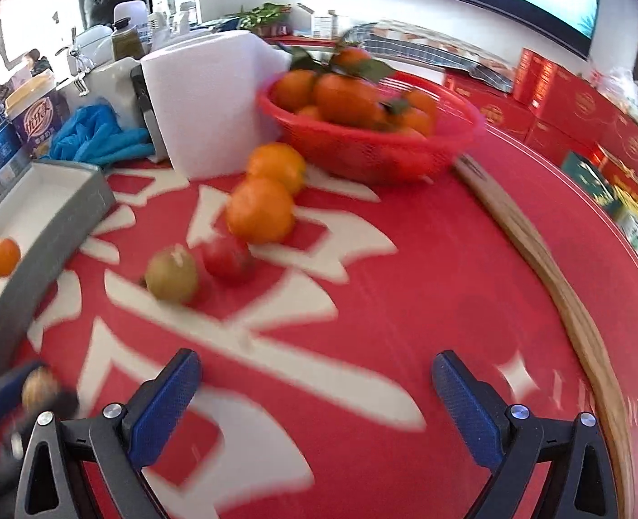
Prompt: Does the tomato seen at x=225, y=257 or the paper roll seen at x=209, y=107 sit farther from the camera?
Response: paper roll

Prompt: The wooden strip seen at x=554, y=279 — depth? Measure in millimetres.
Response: 129

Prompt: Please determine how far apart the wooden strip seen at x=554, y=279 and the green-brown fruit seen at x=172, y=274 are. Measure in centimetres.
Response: 21.5

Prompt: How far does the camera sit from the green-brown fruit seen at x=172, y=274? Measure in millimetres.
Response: 115

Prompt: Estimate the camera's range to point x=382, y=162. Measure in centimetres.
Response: 15.4

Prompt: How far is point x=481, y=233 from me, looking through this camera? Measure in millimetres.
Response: 160

